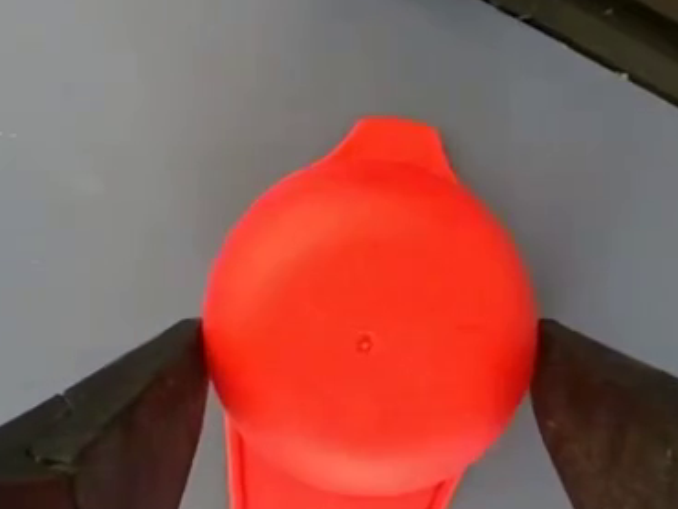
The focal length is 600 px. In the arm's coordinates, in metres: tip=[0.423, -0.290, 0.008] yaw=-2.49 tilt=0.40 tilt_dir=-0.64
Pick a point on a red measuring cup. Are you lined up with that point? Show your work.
Red measuring cup: at (369, 343)
Where the gripper would land: (369, 345)
Error right in the image ≈ 0.001 m
Error up in the image ≈ 0.003 m
Image right, in the arm's axes = (cos(yaw), sin(yaw)) = (cos(-2.49), sin(-2.49)) = (-0.795, -0.606)
Image up, in the arm's axes = (-sin(yaw), cos(yaw)) = (0.606, -0.795)
Move = error right × image right + error up × image up = 0.001 × (-0.795, -0.606) + 0.003 × (0.606, -0.795) = (0.001, -0.003) m
Target = tip + move = (0.423, -0.290) + (0.001, -0.003) = (0.424, -0.293) m
Length of the move = √(0.001² + (-0.003)²) = 0.003 m
Lined up (within 0.02 m)? 0.003 < 0.02, so yes
